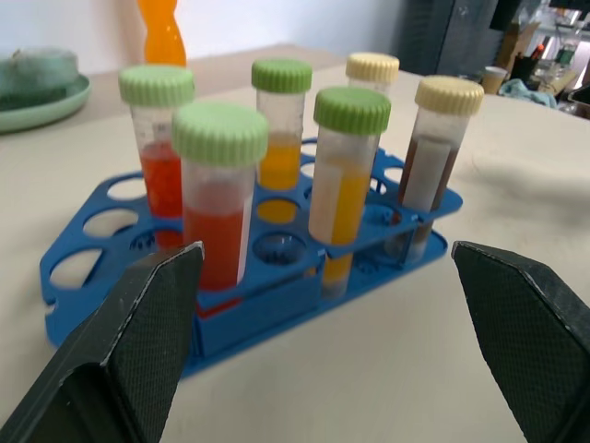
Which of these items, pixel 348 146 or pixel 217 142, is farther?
pixel 348 146

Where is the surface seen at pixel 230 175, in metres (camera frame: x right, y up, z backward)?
(-0.023, 0.017, -0.128)

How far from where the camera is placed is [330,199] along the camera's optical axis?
0.178 m

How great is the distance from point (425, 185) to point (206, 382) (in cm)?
15.9

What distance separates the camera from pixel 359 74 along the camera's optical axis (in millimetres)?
227

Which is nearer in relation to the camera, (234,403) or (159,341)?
(159,341)

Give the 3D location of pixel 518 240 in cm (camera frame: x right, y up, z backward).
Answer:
(17.2, -1.3, -27.9)

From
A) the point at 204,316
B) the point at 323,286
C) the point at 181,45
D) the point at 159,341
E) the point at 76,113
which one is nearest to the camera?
the point at 159,341

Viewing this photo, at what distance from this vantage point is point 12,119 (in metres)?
0.365

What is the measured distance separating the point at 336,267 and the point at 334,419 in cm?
7.6

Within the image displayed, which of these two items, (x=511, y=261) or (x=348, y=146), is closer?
(x=511, y=261)

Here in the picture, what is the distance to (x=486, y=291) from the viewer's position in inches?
3.34

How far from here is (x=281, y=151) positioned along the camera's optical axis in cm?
22.2

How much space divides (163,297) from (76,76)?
1.587 ft

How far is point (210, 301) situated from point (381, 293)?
114 millimetres

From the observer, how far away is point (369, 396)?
0.168m

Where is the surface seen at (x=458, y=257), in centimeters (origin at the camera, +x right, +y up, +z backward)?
(4.4, -0.9, -9.8)

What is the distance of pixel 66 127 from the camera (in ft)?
1.310

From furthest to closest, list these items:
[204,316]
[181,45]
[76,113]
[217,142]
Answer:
1. [181,45]
2. [76,113]
3. [204,316]
4. [217,142]

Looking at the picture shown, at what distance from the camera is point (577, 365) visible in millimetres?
60

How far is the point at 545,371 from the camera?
6.6 cm

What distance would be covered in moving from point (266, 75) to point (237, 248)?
0.319 feet

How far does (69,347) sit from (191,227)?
0.288 feet
